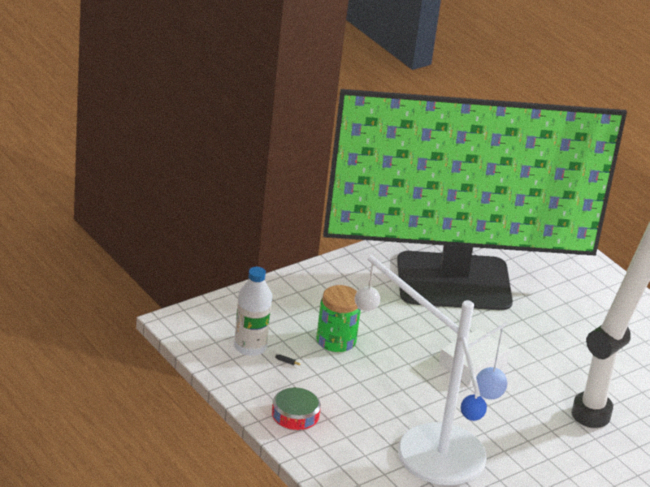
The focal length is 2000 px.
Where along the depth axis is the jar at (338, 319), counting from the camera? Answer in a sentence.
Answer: Seen from the camera, the jar at (338, 319) lies at a depth of 3.66m.
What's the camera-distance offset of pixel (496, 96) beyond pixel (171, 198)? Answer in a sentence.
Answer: The offset in depth of pixel (496, 96) relative to pixel (171, 198) is 1.27m.
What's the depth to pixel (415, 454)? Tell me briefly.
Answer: Pixel (415, 454) is at a depth of 3.47m.
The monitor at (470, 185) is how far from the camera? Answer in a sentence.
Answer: The image puts the monitor at (470, 185) at a depth of 3.79m.
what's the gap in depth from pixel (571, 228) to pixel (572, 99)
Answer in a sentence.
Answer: The additional distance from the camera to pixel (572, 99), beyond pixel (571, 228), is 2.45m.
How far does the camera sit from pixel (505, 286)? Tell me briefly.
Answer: Along the camera's viewing axis, pixel (505, 286) is 3.91m out.
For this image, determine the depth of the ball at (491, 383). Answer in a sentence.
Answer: Along the camera's viewing axis, the ball at (491, 383) is 3.44m out.
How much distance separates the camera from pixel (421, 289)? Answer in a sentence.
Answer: Seen from the camera, pixel (421, 289) lies at a depth of 3.88m.
